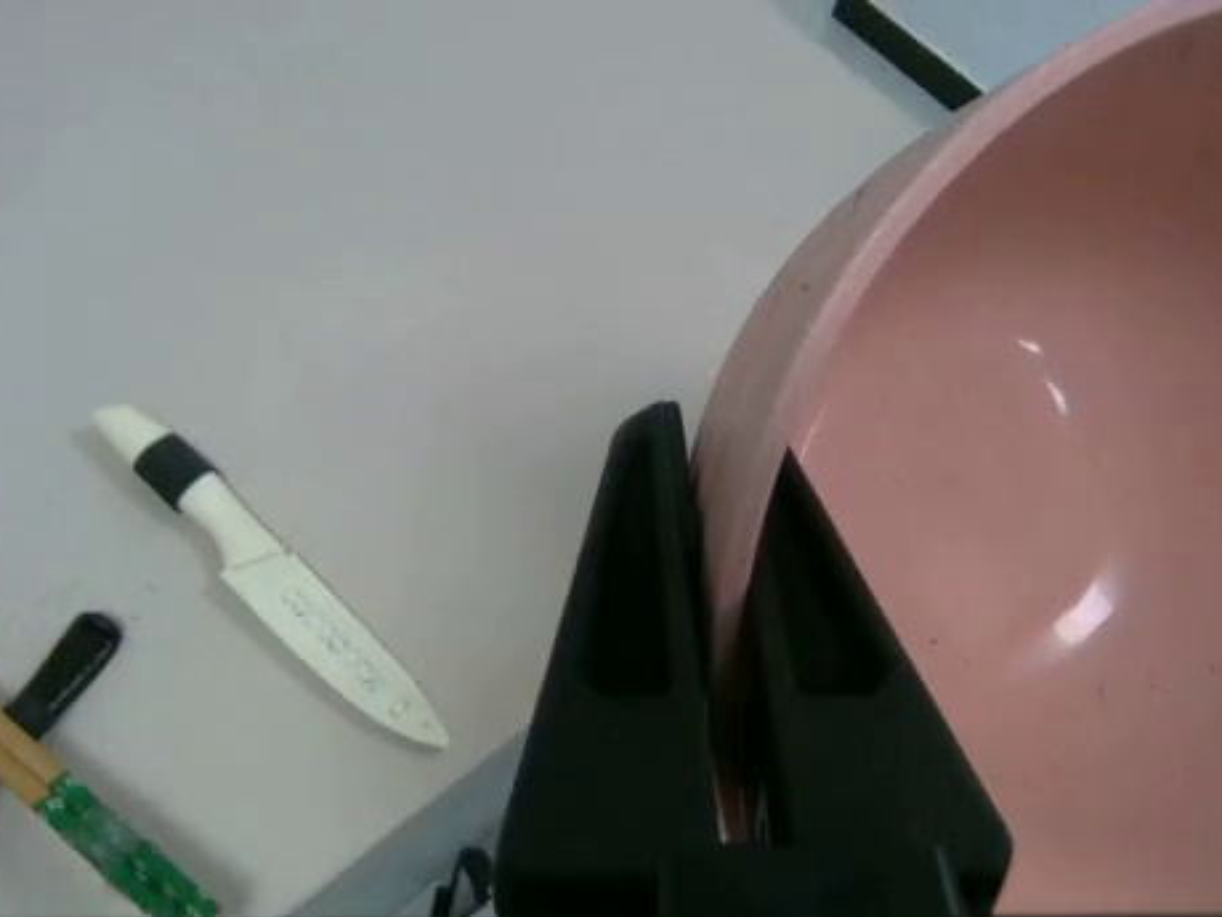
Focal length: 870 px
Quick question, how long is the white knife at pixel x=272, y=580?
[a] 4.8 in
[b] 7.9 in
[b]
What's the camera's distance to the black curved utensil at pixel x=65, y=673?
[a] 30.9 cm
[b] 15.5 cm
[a]
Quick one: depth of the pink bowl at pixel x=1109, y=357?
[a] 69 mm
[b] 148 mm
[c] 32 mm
[b]
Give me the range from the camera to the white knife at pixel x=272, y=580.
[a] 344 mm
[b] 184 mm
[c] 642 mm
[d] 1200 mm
[a]
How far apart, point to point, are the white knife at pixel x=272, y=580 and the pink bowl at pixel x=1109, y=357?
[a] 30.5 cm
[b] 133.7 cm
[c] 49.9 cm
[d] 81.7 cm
[a]
